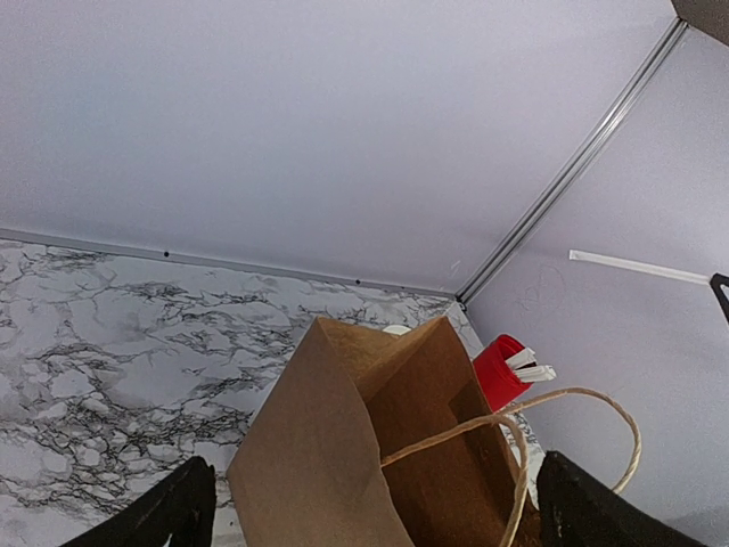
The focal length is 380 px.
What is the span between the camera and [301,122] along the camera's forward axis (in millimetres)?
548

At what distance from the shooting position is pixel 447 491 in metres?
0.275

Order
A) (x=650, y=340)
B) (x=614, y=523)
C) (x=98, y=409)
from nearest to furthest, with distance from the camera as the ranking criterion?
(x=614, y=523)
(x=98, y=409)
(x=650, y=340)

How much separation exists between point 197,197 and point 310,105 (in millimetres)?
234

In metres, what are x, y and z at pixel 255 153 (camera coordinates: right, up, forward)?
(-0.179, 0.198, 0.558)

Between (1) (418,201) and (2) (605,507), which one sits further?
(1) (418,201)

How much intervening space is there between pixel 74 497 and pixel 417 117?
719 millimetres

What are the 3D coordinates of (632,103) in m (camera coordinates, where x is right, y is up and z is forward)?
(0.606, 0.412, 0.685)

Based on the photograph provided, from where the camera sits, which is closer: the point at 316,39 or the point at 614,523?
the point at 614,523

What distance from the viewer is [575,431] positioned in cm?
74.2

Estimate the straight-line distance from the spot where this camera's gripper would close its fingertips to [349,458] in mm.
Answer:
112

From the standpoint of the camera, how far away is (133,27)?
1.155 ft

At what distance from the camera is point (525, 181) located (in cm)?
81.1

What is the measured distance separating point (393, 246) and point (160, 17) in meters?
0.617

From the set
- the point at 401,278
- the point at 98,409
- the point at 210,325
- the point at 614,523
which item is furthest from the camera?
the point at 401,278

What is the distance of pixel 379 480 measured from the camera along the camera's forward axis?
0.571 ft

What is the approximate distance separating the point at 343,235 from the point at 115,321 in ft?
1.460

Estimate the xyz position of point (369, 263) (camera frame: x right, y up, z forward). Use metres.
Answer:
(-0.004, 0.037, 0.835)

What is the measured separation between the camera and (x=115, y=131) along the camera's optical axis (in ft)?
1.441

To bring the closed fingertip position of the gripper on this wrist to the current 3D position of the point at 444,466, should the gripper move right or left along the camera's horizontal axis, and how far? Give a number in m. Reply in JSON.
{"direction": "right", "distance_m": 0.058}

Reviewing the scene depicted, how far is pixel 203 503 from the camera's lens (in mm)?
86

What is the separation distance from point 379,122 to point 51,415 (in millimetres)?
628

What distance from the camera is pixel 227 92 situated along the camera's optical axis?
1.546 ft

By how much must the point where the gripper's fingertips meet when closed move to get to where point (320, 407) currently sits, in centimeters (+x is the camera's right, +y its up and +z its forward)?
(-3.2, -2.3, 13.0)

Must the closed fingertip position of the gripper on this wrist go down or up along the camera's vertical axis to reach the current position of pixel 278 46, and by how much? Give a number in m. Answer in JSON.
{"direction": "up", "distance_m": 0.373}

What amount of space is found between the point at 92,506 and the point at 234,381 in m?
0.262

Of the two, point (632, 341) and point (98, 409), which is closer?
point (98, 409)
